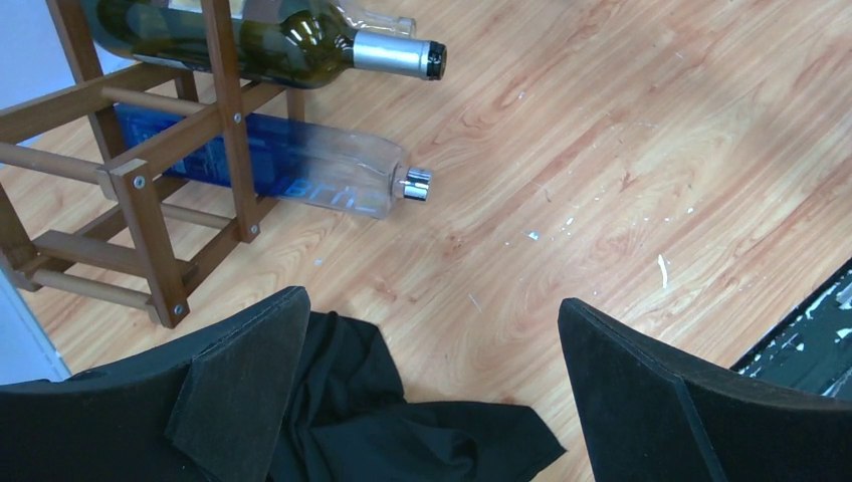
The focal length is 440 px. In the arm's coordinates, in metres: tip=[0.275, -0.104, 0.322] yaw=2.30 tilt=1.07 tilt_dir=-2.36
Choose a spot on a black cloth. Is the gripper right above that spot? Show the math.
Black cloth: at (359, 436)
Going straight down, the gripper lands at: (462, 322)
Offset right in the image ≈ -0.086 m
Offset up in the image ≈ -0.100 m
Image right, in the arm's axes = (cos(yaw), sin(yaw)) = (cos(2.30), sin(2.30)) = (-0.666, 0.746)
Image up, in the arm's axes = (-sin(yaw), cos(yaw)) = (-0.746, -0.666)
Move = offset right · image right + offset up · image up = -0.086 · (-0.666, 0.746) + (-0.100) · (-0.746, -0.666) = (0.132, 0.002) m
Target = tip + move = (0.275, -0.104) + (0.132, 0.002) = (0.407, -0.102) m
Distance to move = √(0.132² + 0.002²) = 0.132 m
Lined up (within 0.02 m)? 0.132 ≥ 0.02, so no
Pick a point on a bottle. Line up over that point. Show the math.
Bottle: at (299, 44)
Going straight down, the gripper lands at: (462, 322)
Offset right in the image ≈ -0.116 m
Offset up in the image ≈ 0.199 m
Image right, in the arm's axes = (cos(yaw), sin(yaw)) = (cos(2.30), sin(2.30)) = (-0.666, 0.746)
Image up, in the arm's axes = (-sin(yaw), cos(yaw)) = (-0.746, -0.666)
Move = offset right · image right + offset up · image up = -0.116 · (-0.666, 0.746) + 0.199 · (-0.746, -0.666) = (-0.071, -0.219) m
Target = tip + move = (0.275, -0.104) + (-0.071, -0.219) = (0.204, -0.323) m
Distance to move = √((-0.071)² + (-0.219)²) = 0.230 m
Lined up before moving (within 0.02 m)? 0.230 ≥ 0.02, so no
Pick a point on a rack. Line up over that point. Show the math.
Rack: at (36, 260)
Going straight down, the gripper lands at: (462, 322)
Offset right in the image ≈ -0.309 m
Offset up in the image ≈ 0.036 m
Image right, in the arm's axes = (cos(yaw), sin(yaw)) = (cos(2.30), sin(2.30)) = (-0.666, 0.746)
Image up, in the arm's axes = (-sin(yaw), cos(yaw)) = (-0.746, -0.666)
Move = offset right · image right + offset up · image up = -0.309 · (-0.666, 0.746) + 0.036 · (-0.746, -0.666) = (0.179, -0.254) m
Target = tip + move = (0.275, -0.104) + (0.179, -0.254) = (0.454, -0.358) m
Distance to move = √(0.179² + (-0.254)²) = 0.311 m
Lined up before moving (within 0.02 m)? 0.311 ≥ 0.02, so no
